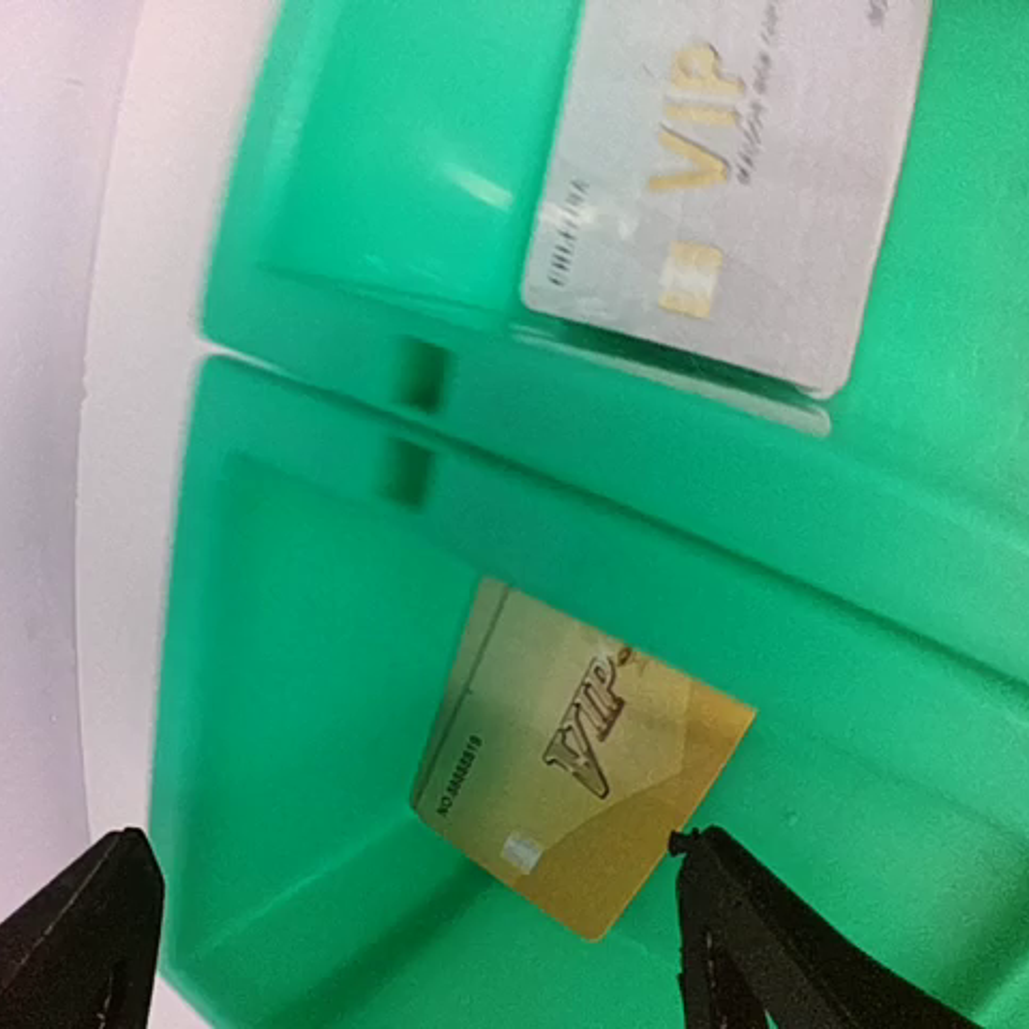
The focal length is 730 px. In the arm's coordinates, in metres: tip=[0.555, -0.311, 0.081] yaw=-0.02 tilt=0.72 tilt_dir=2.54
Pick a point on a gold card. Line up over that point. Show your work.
Gold card: pixel (547, 804)
Spot straight below the gripper: (577, 753)
Offset right in the image ≈ -0.006 m
Offset up in the image ≈ -0.013 m
Image right, in the arm's axes = (cos(yaw), sin(yaw)) = (cos(-0.02), sin(-0.02)) = (1.000, -0.020)
Image up, in the arm's axes = (-sin(yaw), cos(yaw)) = (0.020, 1.000)
Move = offset right × image right + offset up × image up = -0.006 × (1.000, -0.020) + (-0.013) × (0.020, 1.000) = (-0.006, -0.013) m
New position = tip + move = (0.555, -0.311) + (-0.006, -0.013) = (0.549, -0.324) m
Distance to move = √((-0.006)² + (-0.013)²) = 0.014 m
Already lined up (within 0.02 m)? 0.014 < 0.02, so yes
